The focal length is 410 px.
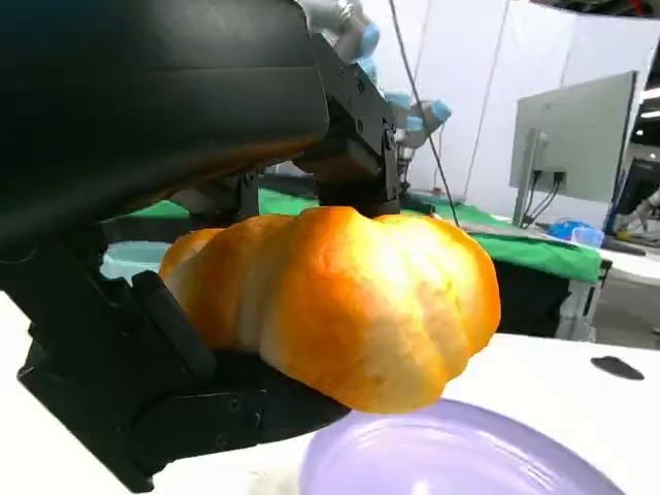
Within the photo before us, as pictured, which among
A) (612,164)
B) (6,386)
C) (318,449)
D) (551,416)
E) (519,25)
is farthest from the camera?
(519,25)

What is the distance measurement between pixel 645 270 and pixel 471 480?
0.931 meters

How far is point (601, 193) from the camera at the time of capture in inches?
47.07

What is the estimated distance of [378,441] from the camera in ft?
0.943

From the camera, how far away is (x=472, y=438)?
0.996 ft

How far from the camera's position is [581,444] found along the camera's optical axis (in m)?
0.341

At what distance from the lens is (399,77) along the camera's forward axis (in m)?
1.854

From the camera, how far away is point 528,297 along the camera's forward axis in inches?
34.54

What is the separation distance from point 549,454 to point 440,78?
1990mm

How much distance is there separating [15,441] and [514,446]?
0.333 meters

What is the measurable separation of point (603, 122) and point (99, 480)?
1.406m

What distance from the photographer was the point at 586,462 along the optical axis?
0.872ft

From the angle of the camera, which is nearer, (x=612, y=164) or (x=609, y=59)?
(x=612, y=164)

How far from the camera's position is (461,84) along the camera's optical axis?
6.499 ft

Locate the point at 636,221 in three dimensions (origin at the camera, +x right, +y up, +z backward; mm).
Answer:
(1551, 144, -2068)

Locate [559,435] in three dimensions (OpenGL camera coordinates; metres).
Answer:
(0.195, -0.164, -0.350)

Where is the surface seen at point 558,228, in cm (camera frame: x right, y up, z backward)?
(70.1, 6.5, -127.1)

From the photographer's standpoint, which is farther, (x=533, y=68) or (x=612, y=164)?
(x=533, y=68)

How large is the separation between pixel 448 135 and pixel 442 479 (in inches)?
77.07

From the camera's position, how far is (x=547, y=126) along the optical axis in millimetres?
1360

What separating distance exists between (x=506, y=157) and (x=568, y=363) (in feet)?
5.703

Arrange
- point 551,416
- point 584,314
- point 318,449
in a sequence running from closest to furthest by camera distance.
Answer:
1. point 318,449
2. point 551,416
3. point 584,314
